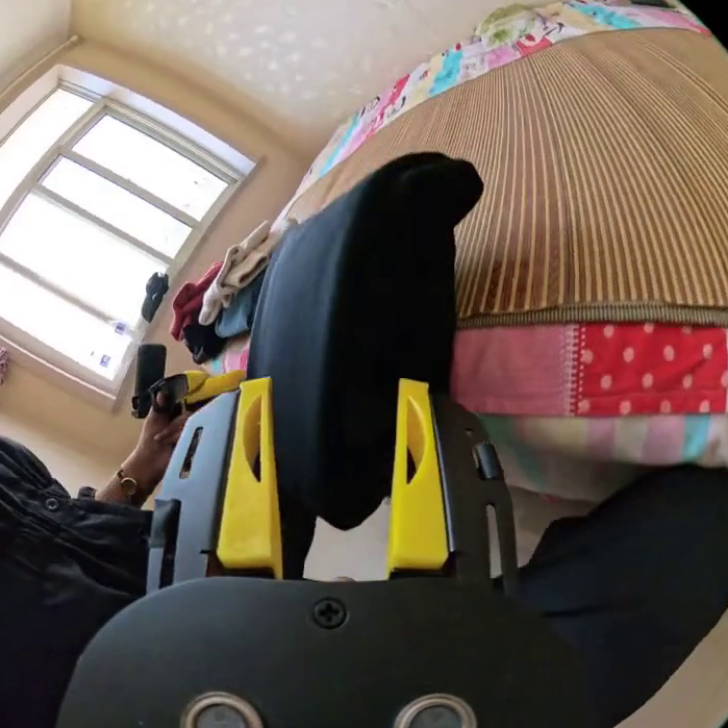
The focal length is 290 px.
**Question:** Let me know the depth of the spot at 69,366. [cm]
**Answer:** It's roughly 114.8 centimeters from the lens.

**Question:** Give the depth of the spot at 69,424 relative to the camera. [cm]
**Answer:** Around 107.9 centimeters.

**Question:** Is the spot at 484,149 or is the spot at 119,235 the farther one from the camera?
**Answer:** The spot at 119,235 is deeper.

**Question:** How much is the distance from the spot at 265,135 to the spot at 484,149 (cm)?
**Answer:** ~206.6 centimeters

**Question:** Need the farther of the spot at 236,308 and the spot at 566,413 from the camera.
**Answer:** The spot at 236,308 is further away.

**Question:** How far does the camera sit from the spot at 265,135 (cm)?
**Answer:** 167.4 centimeters, roughly.

